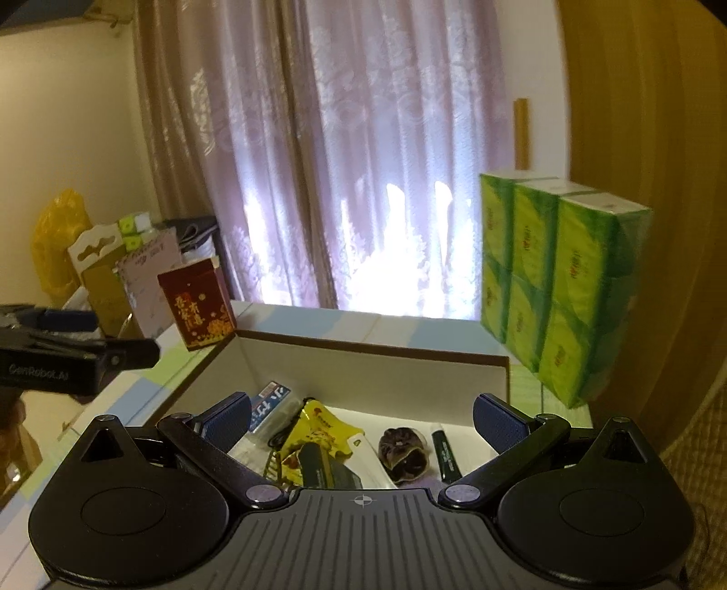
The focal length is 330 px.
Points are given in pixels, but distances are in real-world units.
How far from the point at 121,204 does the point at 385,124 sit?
4.931 feet

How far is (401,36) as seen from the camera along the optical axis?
95.8 centimetres

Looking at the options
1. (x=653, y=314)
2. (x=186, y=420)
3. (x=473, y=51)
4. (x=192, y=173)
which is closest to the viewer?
(x=186, y=420)

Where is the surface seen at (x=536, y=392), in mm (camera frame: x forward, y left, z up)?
(420, -239, -110)

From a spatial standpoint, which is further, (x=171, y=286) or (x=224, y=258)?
(x=224, y=258)

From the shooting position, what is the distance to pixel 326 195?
1.372 m

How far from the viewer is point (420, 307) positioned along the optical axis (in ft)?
5.160

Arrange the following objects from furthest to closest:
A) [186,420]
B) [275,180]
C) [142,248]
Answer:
[275,180] > [142,248] > [186,420]

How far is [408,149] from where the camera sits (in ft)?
3.985

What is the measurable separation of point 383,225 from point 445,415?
1158mm

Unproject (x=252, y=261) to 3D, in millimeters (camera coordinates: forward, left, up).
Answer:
(1670, 573, 267)

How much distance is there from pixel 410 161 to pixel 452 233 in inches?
13.41

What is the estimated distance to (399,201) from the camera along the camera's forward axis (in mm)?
1353

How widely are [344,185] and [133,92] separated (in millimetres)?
1463

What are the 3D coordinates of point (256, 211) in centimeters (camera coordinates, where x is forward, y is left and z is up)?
(150.4, 50.8, 48.3)

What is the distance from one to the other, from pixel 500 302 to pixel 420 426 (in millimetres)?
233

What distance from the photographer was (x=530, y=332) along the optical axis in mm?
436

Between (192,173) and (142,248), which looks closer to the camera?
(142,248)

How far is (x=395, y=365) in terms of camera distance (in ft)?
1.202

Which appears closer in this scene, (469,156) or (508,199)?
(508,199)

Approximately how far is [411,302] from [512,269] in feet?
3.704

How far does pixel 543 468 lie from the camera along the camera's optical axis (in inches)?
2.74

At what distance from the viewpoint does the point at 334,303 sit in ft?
5.193
